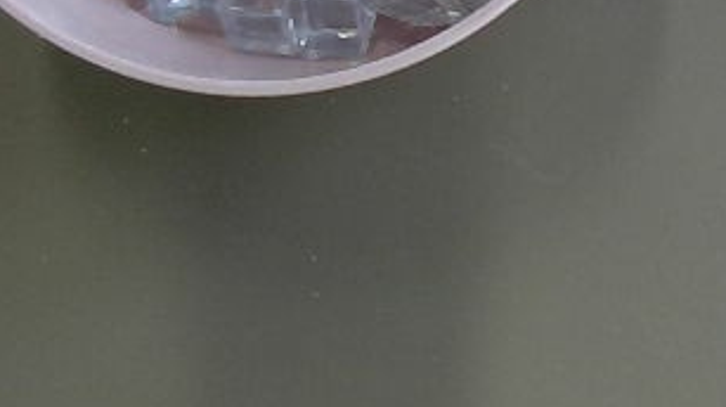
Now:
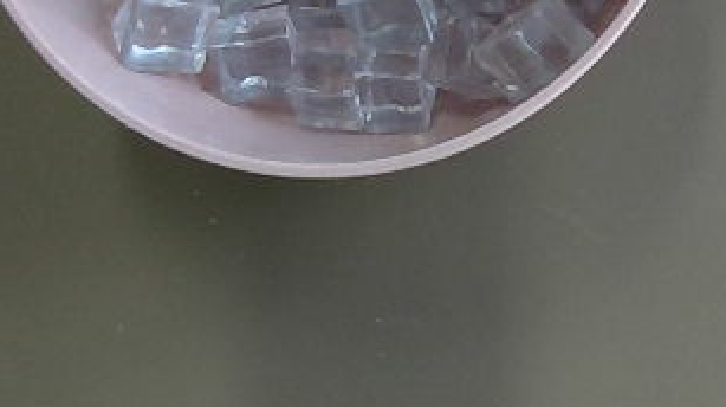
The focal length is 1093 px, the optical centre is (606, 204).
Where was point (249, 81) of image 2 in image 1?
[178, 0]
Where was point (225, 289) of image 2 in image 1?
[156, 221]
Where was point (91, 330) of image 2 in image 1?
[15, 259]
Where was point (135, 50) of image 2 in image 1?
out of view
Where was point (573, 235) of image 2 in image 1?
[519, 174]
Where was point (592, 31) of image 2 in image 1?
out of view
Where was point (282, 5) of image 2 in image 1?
out of view
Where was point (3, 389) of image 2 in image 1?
out of view
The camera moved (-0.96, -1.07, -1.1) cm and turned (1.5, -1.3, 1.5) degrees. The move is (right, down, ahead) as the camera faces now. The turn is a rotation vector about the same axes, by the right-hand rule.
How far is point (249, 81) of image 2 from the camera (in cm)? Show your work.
Same point in image 1: (178, 0)
Lens distortion: small
With the camera's turn undone = (178, 0) rotated by (-1.5, 1.3, -1.5) degrees = (203, 42)
Parallax in x = 203 − 249 = -46 px
Pixels from centre = 203 − 606 = -403 px
Depth = (focal length × move right − pixels from centre × move ahead) ÷ parallax = (1093 × (-0.96) − (-403) × (-1.1)) ÷ (-46) = (-1049.28 − 443.3) ÷ (-46) = -1492.58 ÷ (-46) = 32.4 cm
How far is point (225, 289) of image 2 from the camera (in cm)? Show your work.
Same point in image 1: (156, 221)
Lens distortion: small
With the camera's turn undone = (156, 221) rotated by (-1.5, 1.3, -1.5) degrees = (185, 261)
Parallax in x = 185 − 225 = -40 px
Pixels from centre = 185 − 606 = -421 px
Depth = (focal length × move right − pixels from centre × move ahead) ÷ parallax = (1093 × (-0.96) − (-421) × (-1.1)) ÷ (-40) = (-1049.28 − 463.1) ÷ (-40) = -1512.38 ÷ (-40) = 37.8 cm
